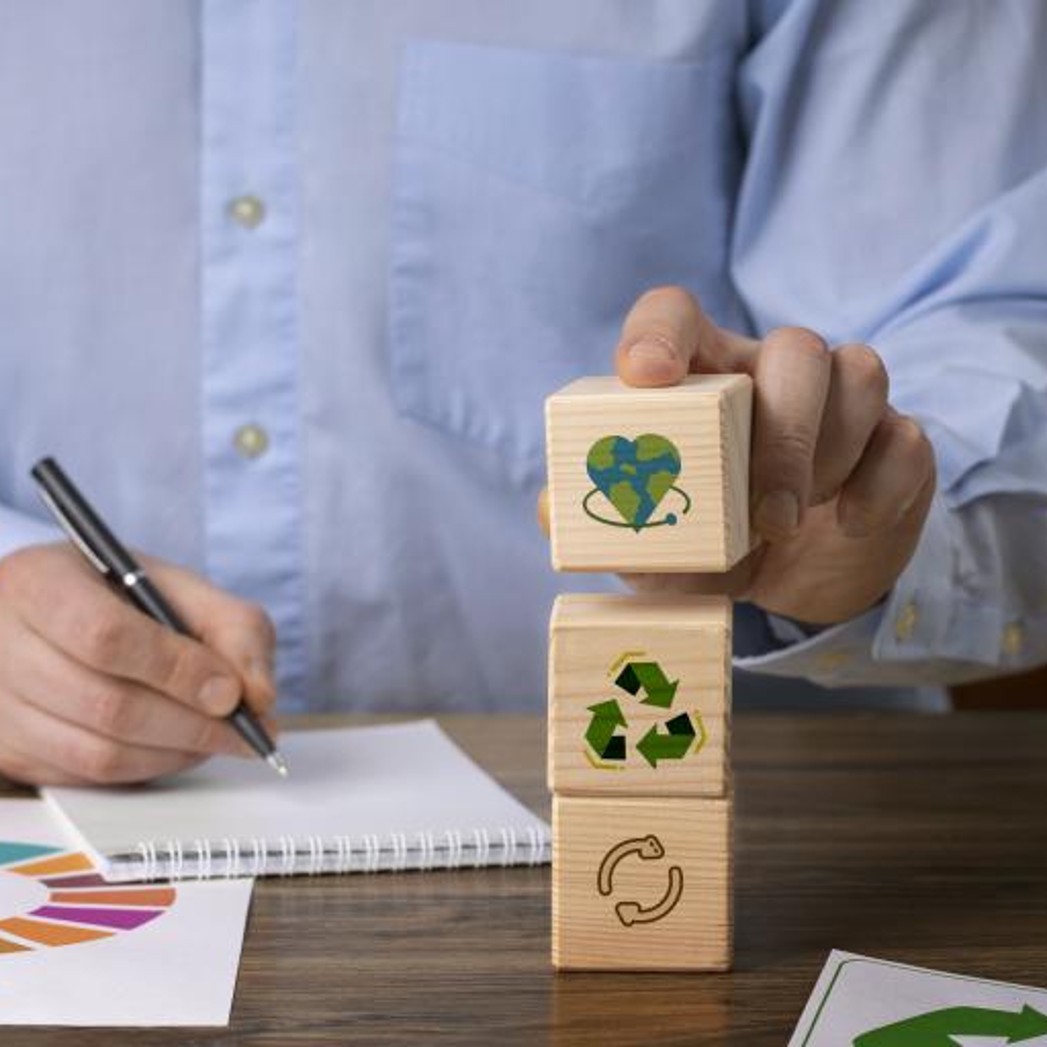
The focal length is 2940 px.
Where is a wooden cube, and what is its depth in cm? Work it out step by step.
Position in the image: (649, 475)
Edges: (551, 506), (747, 442)
Size in pixels = sqrt((747 - 551)^2 + (506 - 442)^2) = 206 px
Physical size ≈ 5.3 cm
Distance = focal length * physical size / size in pixels = 2940 * 5.3 / 206 = 75.6 cm
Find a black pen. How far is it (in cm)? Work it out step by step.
Position in the image: (131, 581)
Edges: (37, 467), (283, 774)
Size in pixels = sqrt((283 - 37)^2 + (774 - 467)^2) = 393 px
Physical size ≈ 13.0 cm
Distance = focal length * physical size / size in pixels = 2940 * 13.0 / 393 = 97.3 cm
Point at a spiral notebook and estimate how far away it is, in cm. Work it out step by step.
Position in the image: (309, 810)
Edges: (68, 823), (534, 814)
Size in pixels = sqrt((534 - 68)^2 + (823 - 814)^2) = 466 px
Physical size ≈ 14.2 cm
Distance = focal length * physical size / size in pixels = 2940 * 14.2 / 466 = 89.6 cm
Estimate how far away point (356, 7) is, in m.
1.148
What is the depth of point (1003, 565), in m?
1.018
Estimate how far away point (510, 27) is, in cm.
116.3
